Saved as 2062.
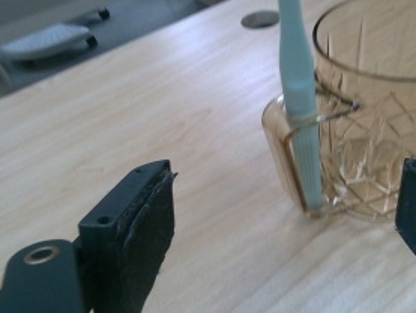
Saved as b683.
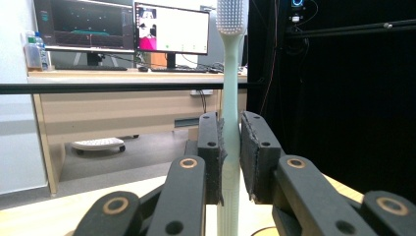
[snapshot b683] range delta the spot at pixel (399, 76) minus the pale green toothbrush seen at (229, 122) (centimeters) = 81
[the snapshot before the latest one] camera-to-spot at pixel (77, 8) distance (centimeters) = 129
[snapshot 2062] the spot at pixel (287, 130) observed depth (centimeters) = 13
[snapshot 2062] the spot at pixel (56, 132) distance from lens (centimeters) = 31
